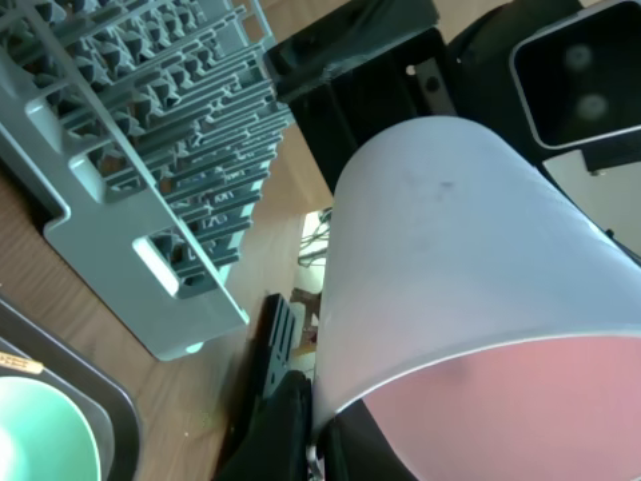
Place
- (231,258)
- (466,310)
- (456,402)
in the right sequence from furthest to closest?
1. (231,258)
2. (456,402)
3. (466,310)

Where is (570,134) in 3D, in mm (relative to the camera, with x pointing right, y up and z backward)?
(92, 39, -160)

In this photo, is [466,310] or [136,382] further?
[136,382]

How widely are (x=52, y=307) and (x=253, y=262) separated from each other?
0.338 metres

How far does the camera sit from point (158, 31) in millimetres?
507

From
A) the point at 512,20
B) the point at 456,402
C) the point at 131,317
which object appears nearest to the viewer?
the point at 456,402

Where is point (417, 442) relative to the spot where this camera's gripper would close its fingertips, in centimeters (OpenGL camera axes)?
(2.8, -1.8, -1.7)

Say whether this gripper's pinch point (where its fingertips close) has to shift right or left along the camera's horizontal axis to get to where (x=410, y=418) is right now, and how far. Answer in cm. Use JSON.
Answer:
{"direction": "right", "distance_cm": 2.6}

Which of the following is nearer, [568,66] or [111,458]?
[568,66]

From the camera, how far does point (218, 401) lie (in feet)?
1.506

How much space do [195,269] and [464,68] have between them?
244mm

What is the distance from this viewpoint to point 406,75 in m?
0.179

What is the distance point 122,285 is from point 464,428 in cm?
29.9

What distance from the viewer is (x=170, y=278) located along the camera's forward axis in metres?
0.343

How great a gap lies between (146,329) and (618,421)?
347 mm

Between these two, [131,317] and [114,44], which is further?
[114,44]

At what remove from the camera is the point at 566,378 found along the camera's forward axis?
10.5cm

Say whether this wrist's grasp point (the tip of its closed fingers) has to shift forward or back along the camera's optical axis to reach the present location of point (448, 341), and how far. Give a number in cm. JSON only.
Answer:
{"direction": "back", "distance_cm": 3.2}

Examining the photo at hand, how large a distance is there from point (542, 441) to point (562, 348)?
0.023 m

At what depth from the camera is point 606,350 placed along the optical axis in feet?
0.317

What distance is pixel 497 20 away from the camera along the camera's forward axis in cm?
18.2

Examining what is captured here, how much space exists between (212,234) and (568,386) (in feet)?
1.212

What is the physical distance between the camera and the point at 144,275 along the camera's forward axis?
1.095 feet

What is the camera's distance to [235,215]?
1.493 ft

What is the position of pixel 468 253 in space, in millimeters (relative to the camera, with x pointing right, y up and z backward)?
(26, -2, -76)

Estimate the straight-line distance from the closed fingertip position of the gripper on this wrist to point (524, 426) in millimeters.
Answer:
57

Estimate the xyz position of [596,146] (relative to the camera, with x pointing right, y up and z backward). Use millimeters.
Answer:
(100, 34, -159)
